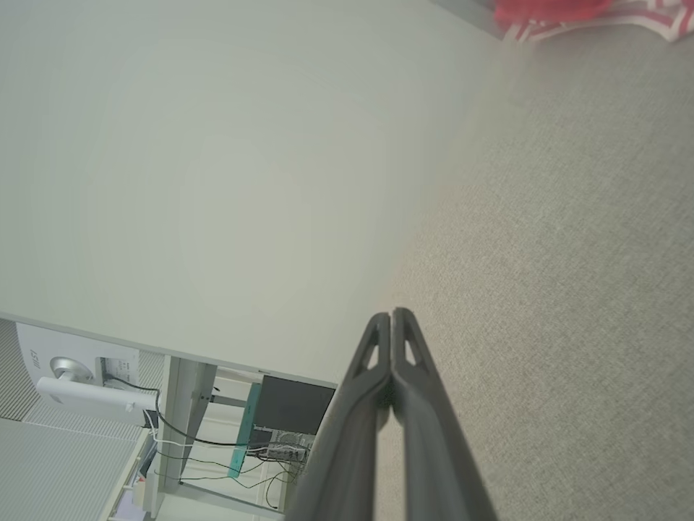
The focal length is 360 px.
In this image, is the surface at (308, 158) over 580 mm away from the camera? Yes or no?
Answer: Yes
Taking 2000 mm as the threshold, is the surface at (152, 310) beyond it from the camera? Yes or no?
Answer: No
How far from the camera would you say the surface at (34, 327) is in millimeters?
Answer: About 1057 mm
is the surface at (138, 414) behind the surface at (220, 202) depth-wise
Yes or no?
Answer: Yes
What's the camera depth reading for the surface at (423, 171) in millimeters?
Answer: About 765 mm
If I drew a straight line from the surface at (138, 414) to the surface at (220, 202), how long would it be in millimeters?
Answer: About 907 mm
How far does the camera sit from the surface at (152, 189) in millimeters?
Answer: About 812 mm
